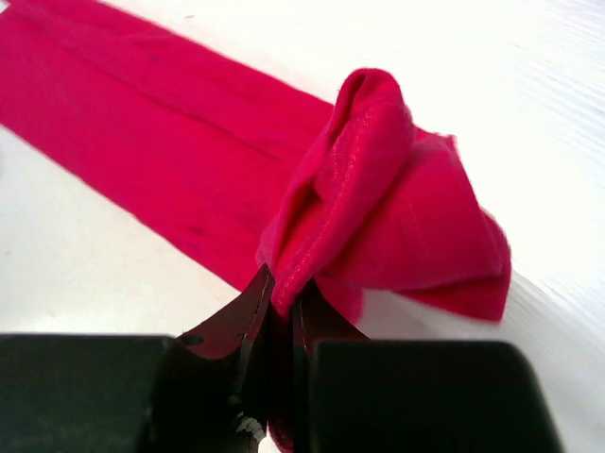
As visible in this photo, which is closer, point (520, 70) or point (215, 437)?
point (215, 437)

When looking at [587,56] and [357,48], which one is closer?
[587,56]

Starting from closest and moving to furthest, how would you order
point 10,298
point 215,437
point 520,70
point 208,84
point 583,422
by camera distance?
point 215,437 → point 583,422 → point 520,70 → point 208,84 → point 10,298

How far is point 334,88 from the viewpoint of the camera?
271 millimetres

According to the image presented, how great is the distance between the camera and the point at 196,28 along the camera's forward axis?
32.6 cm

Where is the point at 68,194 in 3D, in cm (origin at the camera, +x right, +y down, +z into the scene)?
(-24.4, -3.9, 38.1)

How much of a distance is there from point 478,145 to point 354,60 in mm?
107

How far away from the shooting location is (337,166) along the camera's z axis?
0.10 meters

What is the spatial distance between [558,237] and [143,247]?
0.32 m

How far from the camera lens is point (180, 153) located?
12.30 inches

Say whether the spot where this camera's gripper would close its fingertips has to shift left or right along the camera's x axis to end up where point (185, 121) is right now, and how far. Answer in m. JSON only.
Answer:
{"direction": "left", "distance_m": 0.093}

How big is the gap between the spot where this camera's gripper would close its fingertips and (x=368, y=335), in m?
0.13

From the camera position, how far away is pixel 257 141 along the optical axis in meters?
0.28

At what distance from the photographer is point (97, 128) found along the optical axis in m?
0.35

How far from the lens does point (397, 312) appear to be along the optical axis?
0.801 ft

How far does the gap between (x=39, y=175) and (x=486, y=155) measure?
44.1cm

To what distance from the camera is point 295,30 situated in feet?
0.94

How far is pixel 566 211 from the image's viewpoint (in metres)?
0.21

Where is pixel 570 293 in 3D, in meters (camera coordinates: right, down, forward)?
(0.152, 0.035, 0.207)

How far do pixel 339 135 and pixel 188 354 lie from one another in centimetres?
7.2

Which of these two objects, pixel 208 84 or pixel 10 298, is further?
pixel 10 298

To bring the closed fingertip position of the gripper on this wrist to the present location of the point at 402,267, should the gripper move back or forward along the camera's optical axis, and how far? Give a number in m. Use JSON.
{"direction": "back", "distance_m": 0.042}

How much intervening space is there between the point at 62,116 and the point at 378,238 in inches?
16.01

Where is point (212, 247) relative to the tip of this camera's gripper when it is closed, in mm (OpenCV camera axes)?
(-66, -4, 144)

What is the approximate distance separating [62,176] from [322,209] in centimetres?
39.0

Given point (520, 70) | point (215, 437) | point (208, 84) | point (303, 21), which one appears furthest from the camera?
point (208, 84)

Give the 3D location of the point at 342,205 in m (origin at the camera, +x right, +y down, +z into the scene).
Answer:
(0.010, -0.007, 0.093)
